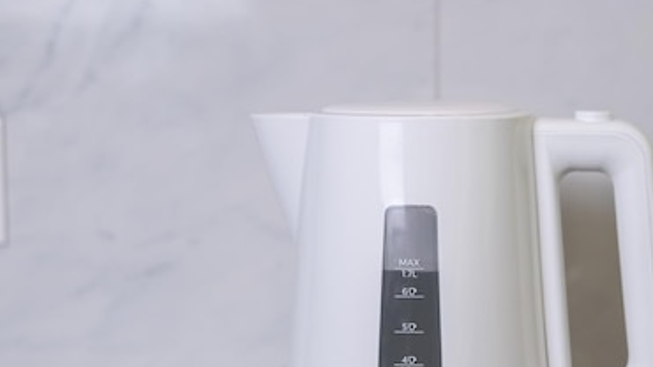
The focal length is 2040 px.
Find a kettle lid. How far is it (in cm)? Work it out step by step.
Pixel: (424, 110)
Endpoints: (322, 110), (523, 112)
Apparent size = sqrt((523 - 322)**2 + (112 - 110)**2) = 201 px
Actual size ~ 10.1 cm
Distance from the camera = focal length * actual size / apparent size = 2040 * 10.1 / 201 = 102.5 cm
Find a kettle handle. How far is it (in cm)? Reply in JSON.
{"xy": [636, 281], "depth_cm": 104.9}
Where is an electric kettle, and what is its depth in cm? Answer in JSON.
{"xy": [447, 336], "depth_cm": 101.2}
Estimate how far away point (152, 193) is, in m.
1.24
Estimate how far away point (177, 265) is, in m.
1.25
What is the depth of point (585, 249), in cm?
124.0
